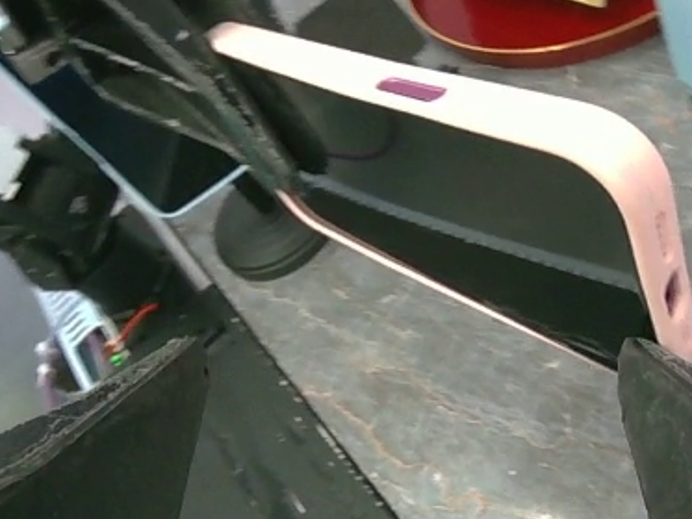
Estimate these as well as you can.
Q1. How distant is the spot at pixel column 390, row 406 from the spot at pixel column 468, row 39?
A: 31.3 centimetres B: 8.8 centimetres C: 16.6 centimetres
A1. A: 31.3 centimetres

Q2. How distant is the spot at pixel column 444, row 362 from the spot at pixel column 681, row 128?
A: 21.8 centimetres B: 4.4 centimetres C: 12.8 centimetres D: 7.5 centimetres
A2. A: 21.8 centimetres

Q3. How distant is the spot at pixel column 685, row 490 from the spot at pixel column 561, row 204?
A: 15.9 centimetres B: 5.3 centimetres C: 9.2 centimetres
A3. B: 5.3 centimetres

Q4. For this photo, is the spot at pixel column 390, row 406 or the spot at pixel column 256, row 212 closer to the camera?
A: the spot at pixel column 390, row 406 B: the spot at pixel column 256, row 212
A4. A: the spot at pixel column 390, row 406

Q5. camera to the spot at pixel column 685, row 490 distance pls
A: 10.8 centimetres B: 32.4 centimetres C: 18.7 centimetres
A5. A: 10.8 centimetres

